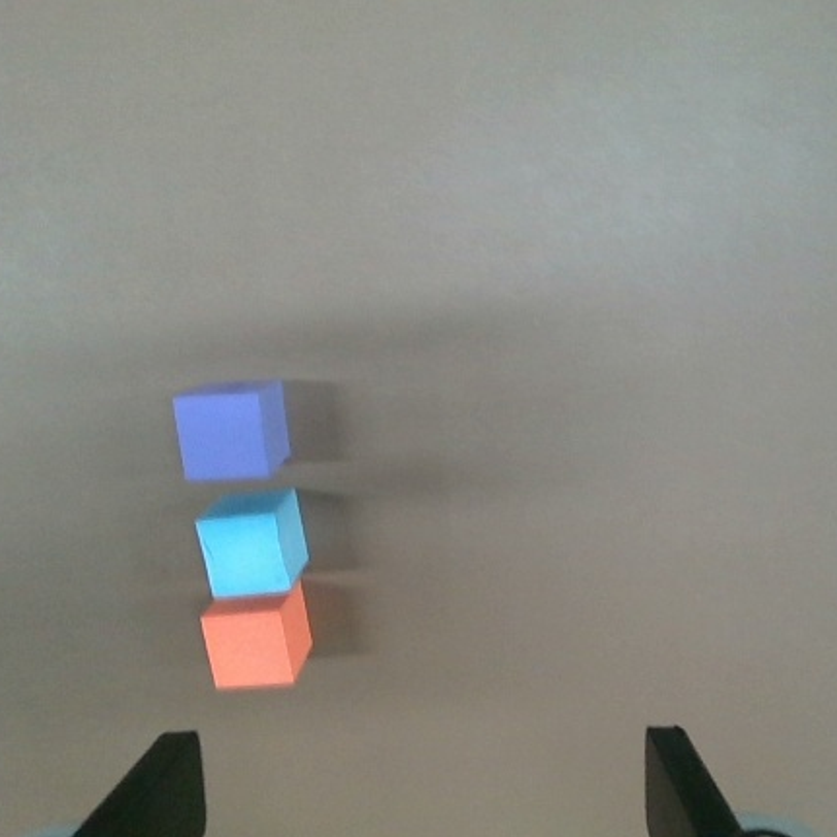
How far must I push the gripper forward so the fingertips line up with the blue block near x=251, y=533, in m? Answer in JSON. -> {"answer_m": 0.374}
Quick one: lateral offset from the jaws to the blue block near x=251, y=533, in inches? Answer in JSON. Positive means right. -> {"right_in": -5.7}
